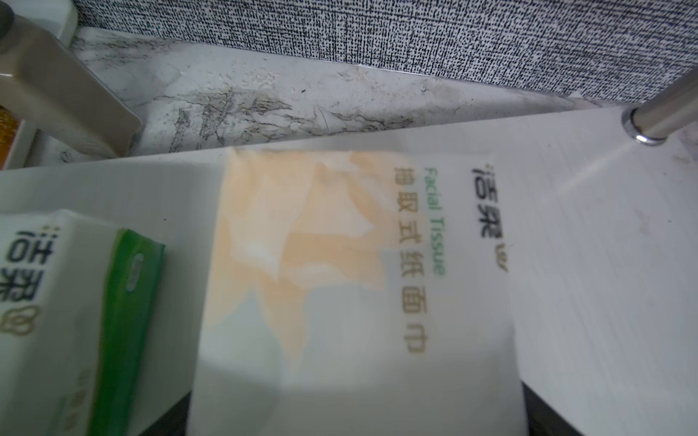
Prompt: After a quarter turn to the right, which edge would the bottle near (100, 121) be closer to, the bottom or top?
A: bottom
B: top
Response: B: top

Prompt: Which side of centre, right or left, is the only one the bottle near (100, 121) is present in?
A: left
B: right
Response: A: left

